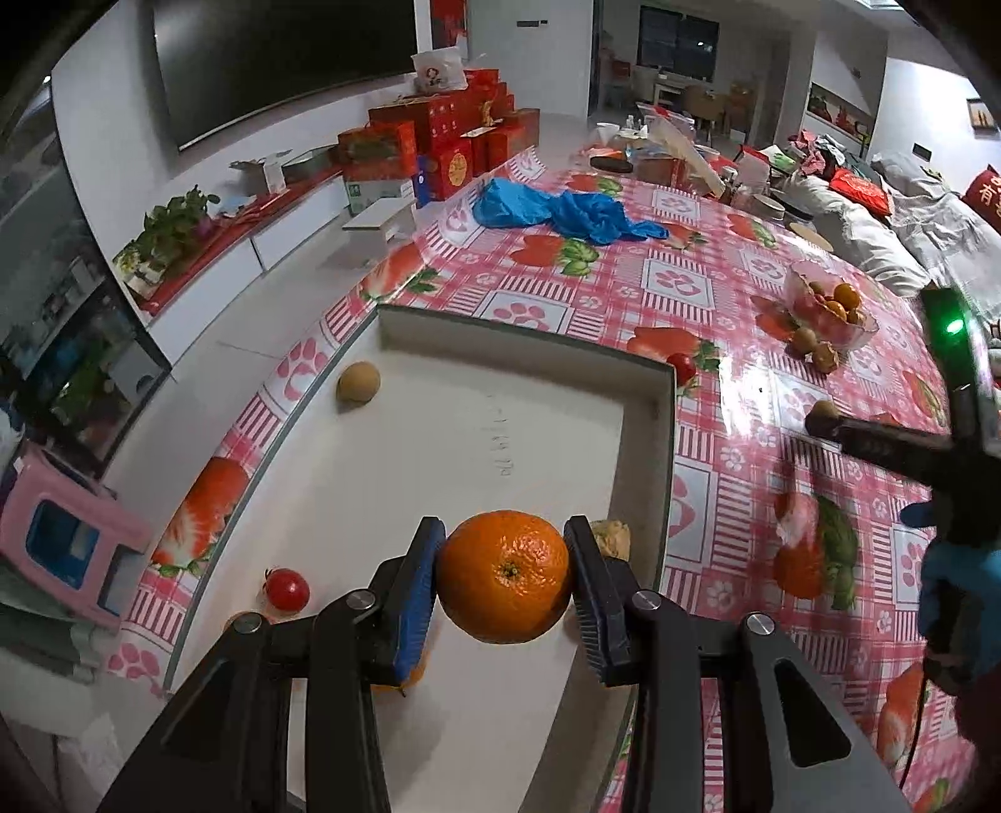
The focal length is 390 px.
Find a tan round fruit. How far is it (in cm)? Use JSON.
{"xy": [358, 385], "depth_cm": 23.5}
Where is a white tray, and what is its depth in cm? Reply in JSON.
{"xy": [532, 351], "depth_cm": 24.9}
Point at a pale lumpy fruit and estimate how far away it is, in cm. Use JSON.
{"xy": [611, 540], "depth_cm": 16.9}
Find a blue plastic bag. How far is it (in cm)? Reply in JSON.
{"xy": [563, 213], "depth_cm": 40.0}
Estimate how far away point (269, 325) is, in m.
1.152
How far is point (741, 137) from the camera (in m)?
3.145
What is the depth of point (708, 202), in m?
0.475
